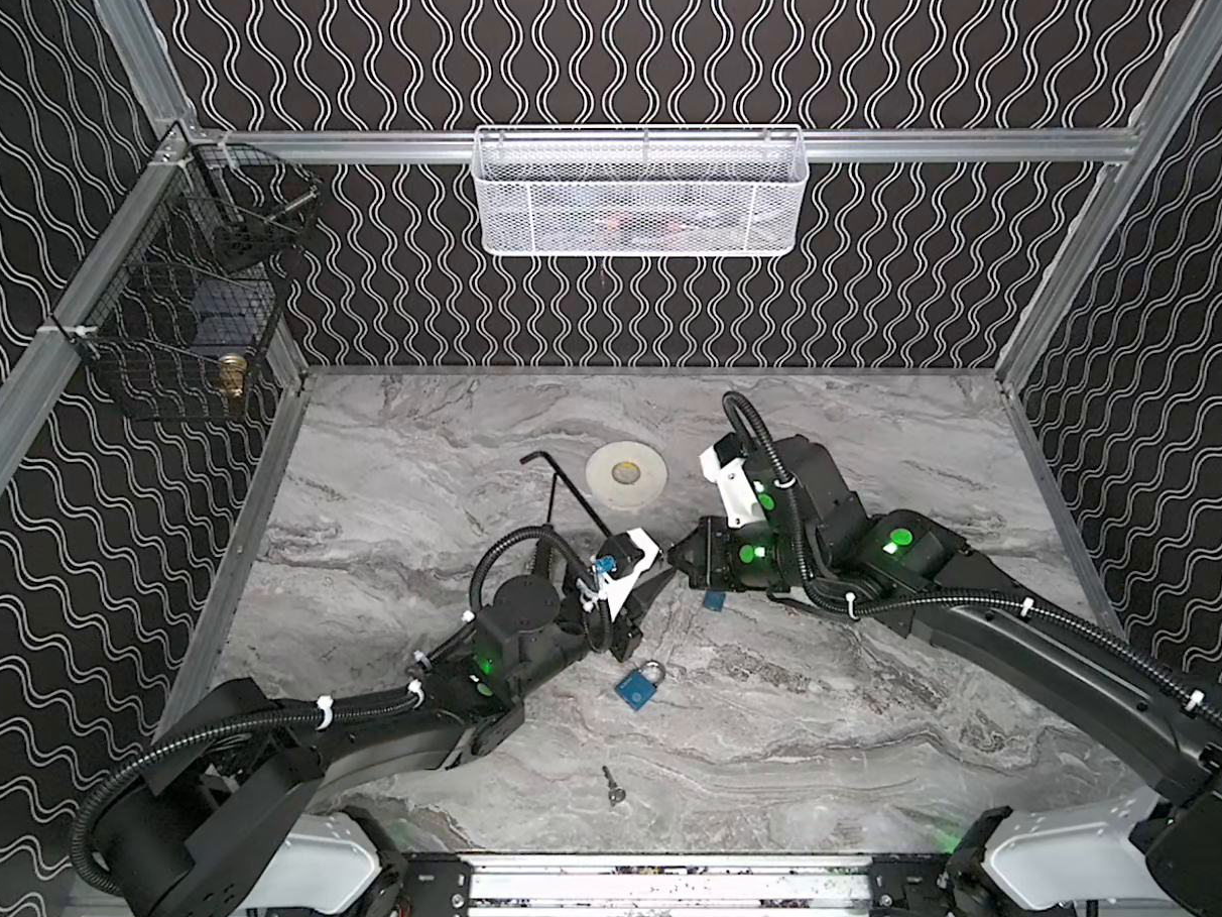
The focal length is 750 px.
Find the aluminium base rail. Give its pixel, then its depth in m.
(516, 901), 0.768 m
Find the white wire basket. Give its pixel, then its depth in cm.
(677, 194), 61.7 cm
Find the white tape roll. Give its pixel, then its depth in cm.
(627, 476), 108.8 cm
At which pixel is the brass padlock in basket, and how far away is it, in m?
(231, 364), 0.825 m
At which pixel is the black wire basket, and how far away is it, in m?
(185, 325), 0.952 m
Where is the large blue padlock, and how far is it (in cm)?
(640, 685), 88.9 cm
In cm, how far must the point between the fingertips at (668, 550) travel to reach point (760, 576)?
13.9
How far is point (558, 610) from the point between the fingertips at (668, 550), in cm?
17.3
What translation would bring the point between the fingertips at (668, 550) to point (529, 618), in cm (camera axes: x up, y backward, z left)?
-3.9, 14.1, 12.6
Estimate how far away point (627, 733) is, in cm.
86.3
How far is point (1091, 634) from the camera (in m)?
0.47
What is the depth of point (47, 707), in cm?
72.5
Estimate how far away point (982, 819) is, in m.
0.70
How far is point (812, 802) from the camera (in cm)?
82.0
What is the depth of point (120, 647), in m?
0.83
